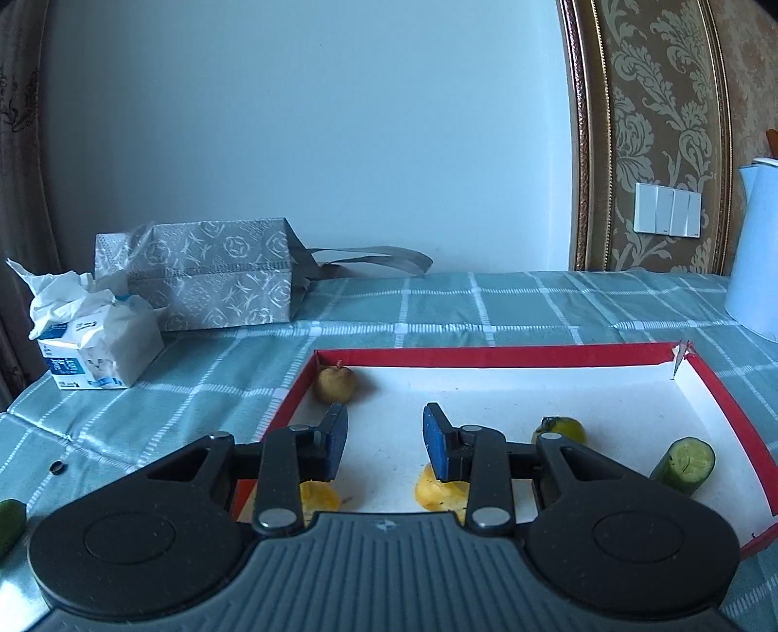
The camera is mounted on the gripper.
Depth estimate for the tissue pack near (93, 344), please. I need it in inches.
about 10.6 in
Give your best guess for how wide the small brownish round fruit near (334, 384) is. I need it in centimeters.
about 3.2 cm
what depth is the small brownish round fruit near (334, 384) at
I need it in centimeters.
about 26.2 cm
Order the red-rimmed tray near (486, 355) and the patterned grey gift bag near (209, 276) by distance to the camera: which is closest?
the red-rimmed tray
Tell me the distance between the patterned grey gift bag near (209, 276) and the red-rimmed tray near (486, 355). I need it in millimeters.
about 319 mm
